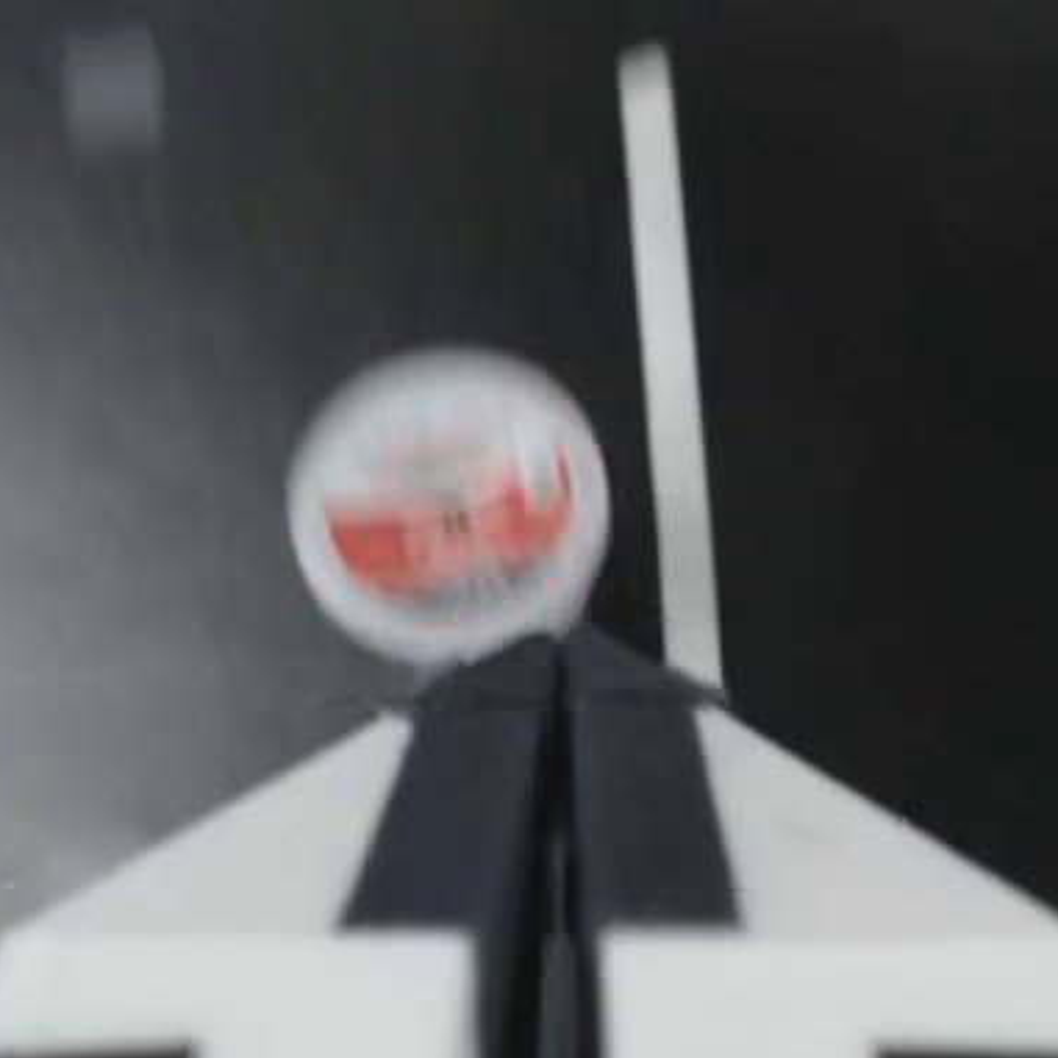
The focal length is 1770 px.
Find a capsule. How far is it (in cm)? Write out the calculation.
Position in the image: (451, 506)
Edge pixels: (294, 554), (601, 454)
Apparent size = √((601 - 294)² + (554 - 454)²) = 323 px
True size ≈ 5.4 cm
Depth = focal length × true size / apparent size = 1770 × 5.4 / 323 = 29.6 cm
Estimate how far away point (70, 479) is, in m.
0.335
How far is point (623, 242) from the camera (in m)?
0.337
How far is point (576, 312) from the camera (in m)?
0.333
